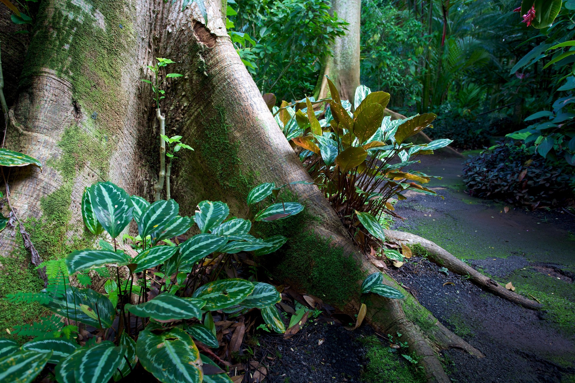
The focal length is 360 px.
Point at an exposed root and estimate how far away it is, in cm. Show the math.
Pixel: (461, 268)
Endpoints: (385, 230), (536, 308)
Apparent size = √((536 - 385)² + (308 - 230)²) = 170 px
Real size ≈ 91.9 cm
Distance from the camera = focal length × real size / apparent size = 360 × 91.9 / 170 = 194.6 cm
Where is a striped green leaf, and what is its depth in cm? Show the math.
Pixel: (168, 308)
Endpoints: (126, 309), (203, 306)
Apparent size = √((203 - 126)² + (309 - 306)²) = 77 px
Real size ≈ 18.5 cm
Distance from the camera = focal length × real size / apparent size = 360 × 18.5 / 77 = 86.5 cm
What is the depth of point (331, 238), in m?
1.491
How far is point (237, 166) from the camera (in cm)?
160.8
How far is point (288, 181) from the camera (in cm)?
153.8
